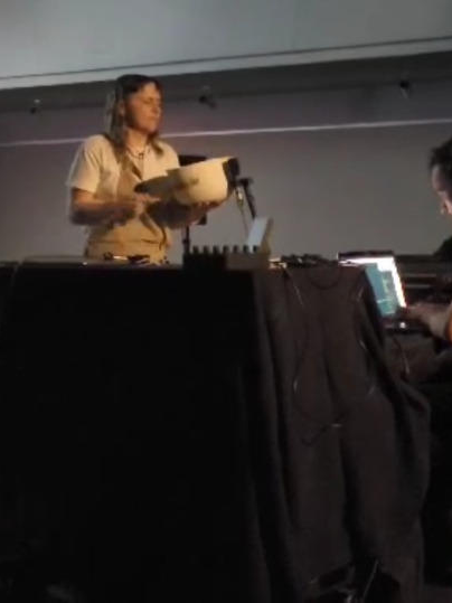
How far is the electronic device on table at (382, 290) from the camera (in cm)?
354.3
